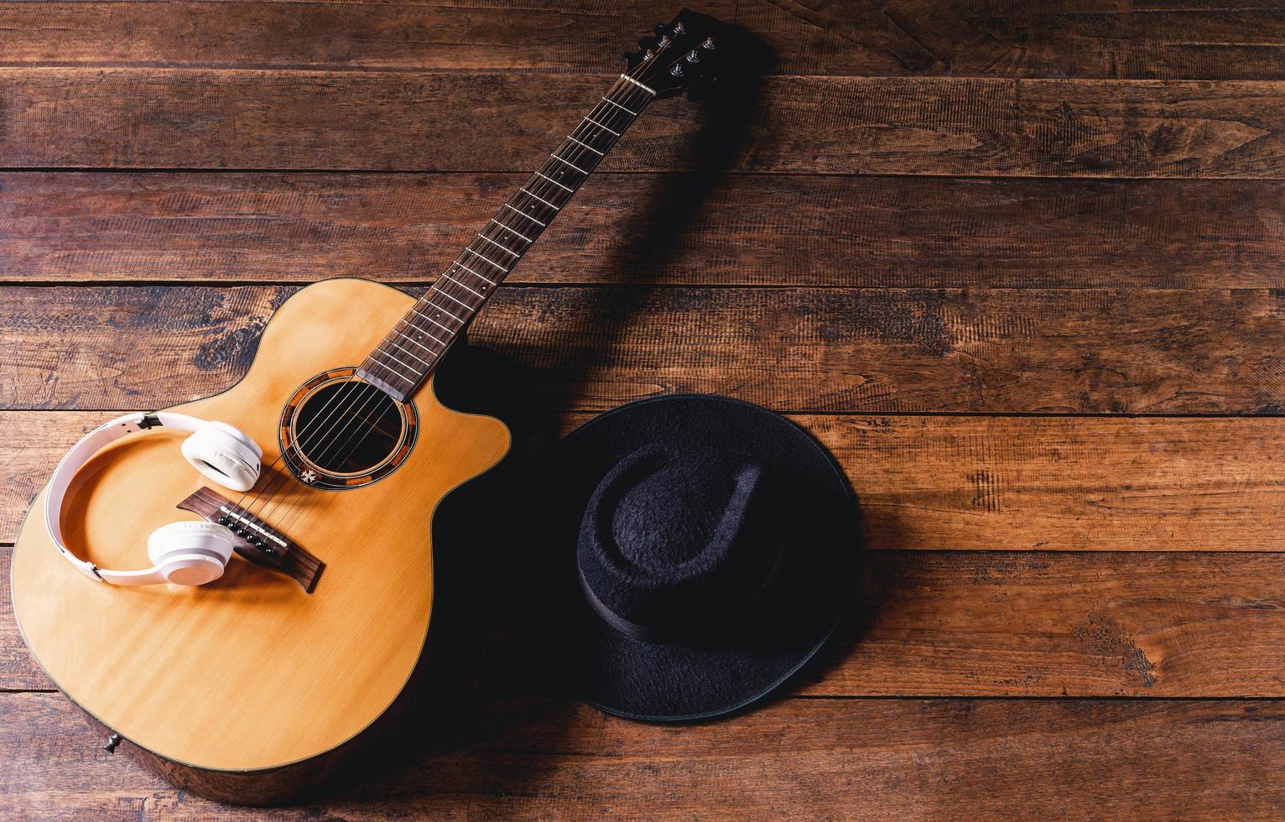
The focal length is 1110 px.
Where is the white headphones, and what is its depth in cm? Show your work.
Location: (171, 539)
Edges: (55, 542), (261, 457)
Span in the image = √((261 − 55)² + (542 − 457)²) = 223 px
Physical span ≈ 22.2 cm
Depth = focal length × physical span / span in the image = 1110 × 22.2 / 223 = 110.5 cm
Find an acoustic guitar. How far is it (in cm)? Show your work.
Location: (288, 512)
Edges: (108, 742), (686, 17)
Span in the image = √((686 − 108)² + (742 − 17)²) = 927 px
Physical span ≈ 94.4 cm
Depth = focal length × physical span / span in the image = 1110 × 94.4 / 927 = 113.0 cm
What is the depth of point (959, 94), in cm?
156.3
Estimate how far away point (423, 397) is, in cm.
121.9
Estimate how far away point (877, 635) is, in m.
1.260
